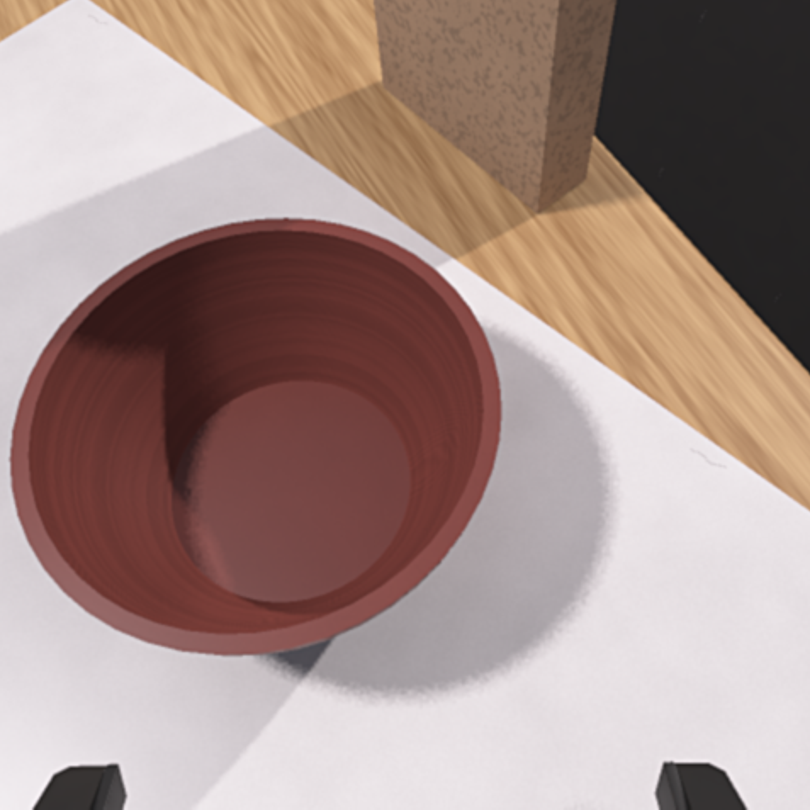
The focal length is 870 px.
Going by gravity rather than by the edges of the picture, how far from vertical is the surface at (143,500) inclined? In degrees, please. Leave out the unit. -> 30
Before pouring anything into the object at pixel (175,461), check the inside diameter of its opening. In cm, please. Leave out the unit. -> 11
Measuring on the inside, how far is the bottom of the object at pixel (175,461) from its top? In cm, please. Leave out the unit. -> 5
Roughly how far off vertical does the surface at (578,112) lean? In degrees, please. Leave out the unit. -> 0
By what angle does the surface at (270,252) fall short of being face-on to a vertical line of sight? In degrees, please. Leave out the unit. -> 75
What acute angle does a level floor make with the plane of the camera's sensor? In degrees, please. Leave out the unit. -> 29
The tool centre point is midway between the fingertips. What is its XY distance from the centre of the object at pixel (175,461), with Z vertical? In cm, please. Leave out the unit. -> 10
